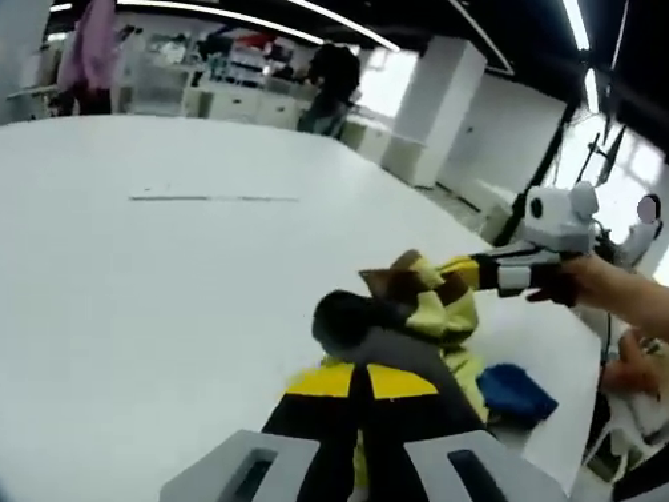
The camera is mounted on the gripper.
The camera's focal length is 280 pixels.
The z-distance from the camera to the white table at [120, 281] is 21.3 cm.
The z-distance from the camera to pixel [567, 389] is 25.3 cm.
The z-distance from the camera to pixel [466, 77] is 344.8 cm.
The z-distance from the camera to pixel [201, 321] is 21.9 cm.
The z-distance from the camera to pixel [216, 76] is 402.7 cm.
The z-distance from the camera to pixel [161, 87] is 152.0 cm.
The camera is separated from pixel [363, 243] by 43.4 cm.
